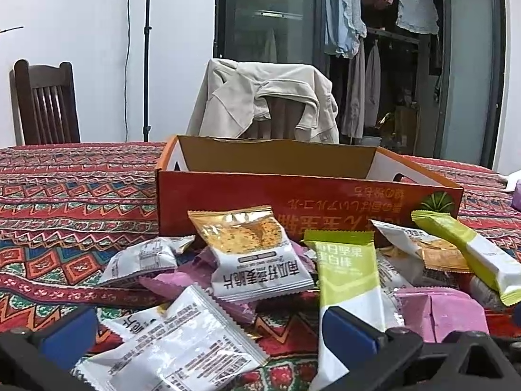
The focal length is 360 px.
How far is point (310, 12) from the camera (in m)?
1.909
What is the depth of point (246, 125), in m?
1.298
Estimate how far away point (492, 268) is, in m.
0.204
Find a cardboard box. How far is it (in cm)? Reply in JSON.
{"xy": [314, 185], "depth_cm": 31.0}
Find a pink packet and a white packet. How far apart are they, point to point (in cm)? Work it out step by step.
Pink packet: at (432, 311), depth ≈ 18.1 cm
White packet: at (147, 258), depth ≈ 24.9 cm
Difference in the image plane ≈ 18.2 cm
Depth difference = 24.9 − 18.1 = 6.8 cm
Straight-line distance = √(difference in the image plane² + depth difference²) = √(18.2² + 6.8²) = 19.4 cm
